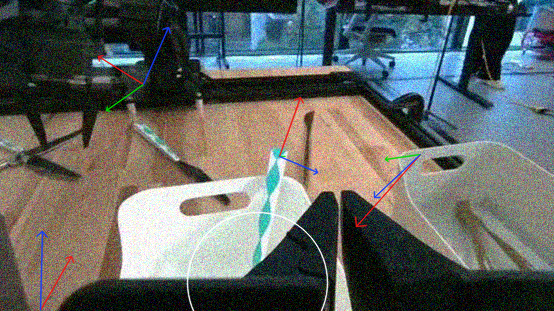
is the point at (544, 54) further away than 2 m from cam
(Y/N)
Y.
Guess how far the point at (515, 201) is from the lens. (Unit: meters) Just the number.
0.34
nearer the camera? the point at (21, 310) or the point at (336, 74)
point at (21, 310)
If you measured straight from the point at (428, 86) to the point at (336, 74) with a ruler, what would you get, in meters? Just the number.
2.76
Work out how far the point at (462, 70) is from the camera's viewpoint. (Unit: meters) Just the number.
3.05
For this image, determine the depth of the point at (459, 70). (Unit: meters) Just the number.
3.28
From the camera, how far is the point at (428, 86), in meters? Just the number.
3.12
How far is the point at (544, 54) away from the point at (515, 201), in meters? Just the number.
4.85
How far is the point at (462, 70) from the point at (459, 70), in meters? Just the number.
0.26
